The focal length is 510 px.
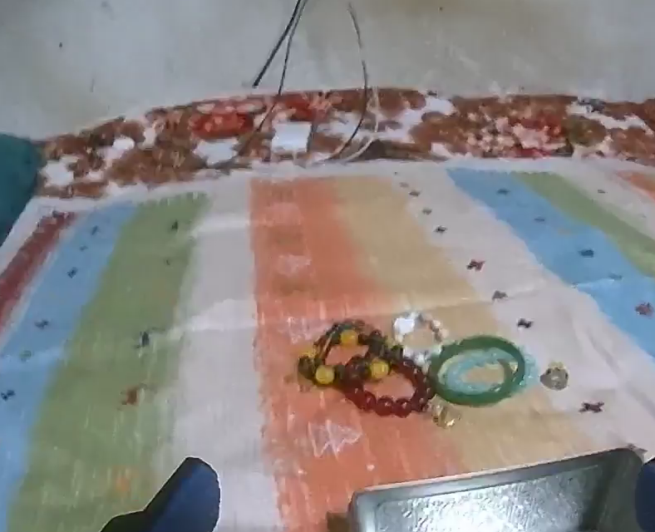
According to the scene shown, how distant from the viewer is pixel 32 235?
69.6 cm

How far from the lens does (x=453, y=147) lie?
36.98 inches

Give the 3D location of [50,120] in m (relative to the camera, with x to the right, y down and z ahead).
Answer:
(-0.678, -0.356, 1.068)

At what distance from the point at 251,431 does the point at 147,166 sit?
71.0 centimetres

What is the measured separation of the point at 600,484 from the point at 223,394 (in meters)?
0.26

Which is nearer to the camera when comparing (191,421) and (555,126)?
(191,421)

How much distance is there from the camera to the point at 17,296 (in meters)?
0.53

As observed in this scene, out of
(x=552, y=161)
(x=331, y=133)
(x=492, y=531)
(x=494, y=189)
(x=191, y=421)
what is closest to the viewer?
(x=492, y=531)

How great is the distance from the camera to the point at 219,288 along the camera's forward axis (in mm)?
514

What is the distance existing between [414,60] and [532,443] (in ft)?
3.29

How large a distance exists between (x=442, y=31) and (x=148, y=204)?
760 mm

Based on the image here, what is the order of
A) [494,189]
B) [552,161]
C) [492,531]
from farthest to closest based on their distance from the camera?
1. [552,161]
2. [494,189]
3. [492,531]

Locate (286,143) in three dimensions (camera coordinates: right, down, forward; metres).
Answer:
(-0.084, -0.235, 0.964)

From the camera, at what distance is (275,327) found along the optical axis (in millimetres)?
446

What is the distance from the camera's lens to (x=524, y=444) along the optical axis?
30.2 centimetres

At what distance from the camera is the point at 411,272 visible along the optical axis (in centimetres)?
53.0

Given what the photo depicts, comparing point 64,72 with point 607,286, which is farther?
point 64,72

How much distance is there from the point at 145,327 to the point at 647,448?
0.43 metres

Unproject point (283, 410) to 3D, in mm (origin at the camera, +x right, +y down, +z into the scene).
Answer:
(-33, 100, 350)

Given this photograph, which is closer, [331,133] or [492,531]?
[492,531]

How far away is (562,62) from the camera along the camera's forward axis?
3.696 feet

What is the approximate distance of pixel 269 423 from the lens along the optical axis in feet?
1.11

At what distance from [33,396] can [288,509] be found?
251mm
